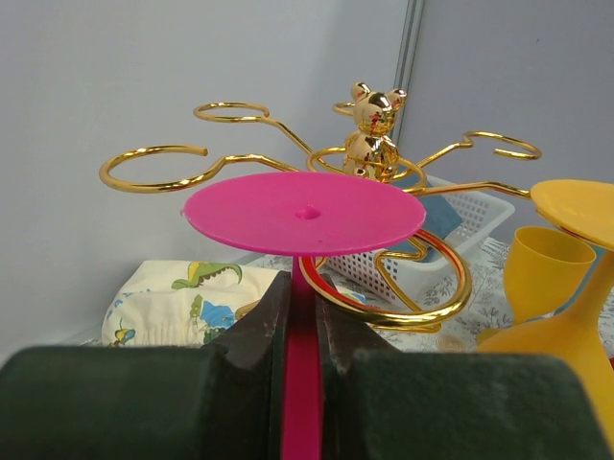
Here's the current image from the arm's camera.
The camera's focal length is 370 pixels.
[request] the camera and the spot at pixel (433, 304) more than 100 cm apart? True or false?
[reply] false
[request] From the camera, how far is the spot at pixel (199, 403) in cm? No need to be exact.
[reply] Estimated at 4 cm.
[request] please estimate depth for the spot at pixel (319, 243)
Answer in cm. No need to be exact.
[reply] It's 10 cm away.
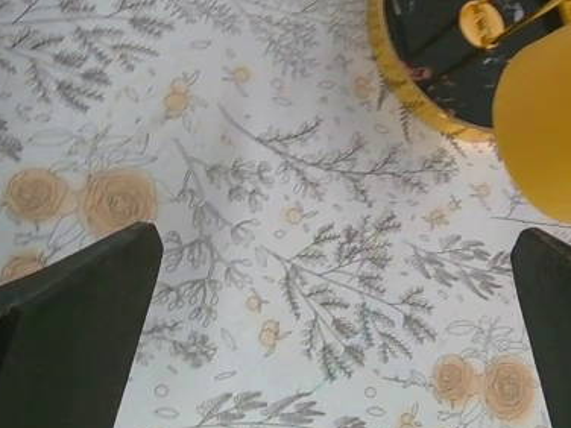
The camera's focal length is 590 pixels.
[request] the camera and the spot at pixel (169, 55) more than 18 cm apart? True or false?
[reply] true
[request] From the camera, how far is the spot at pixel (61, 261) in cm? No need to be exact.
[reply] Estimated at 12 cm.
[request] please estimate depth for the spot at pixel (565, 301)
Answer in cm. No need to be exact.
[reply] It's 11 cm away.
